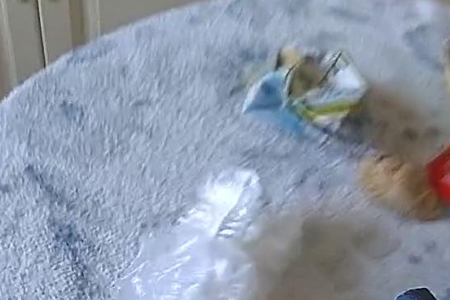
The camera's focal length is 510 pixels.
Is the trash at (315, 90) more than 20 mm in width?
Yes.

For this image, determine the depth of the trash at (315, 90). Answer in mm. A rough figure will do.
222

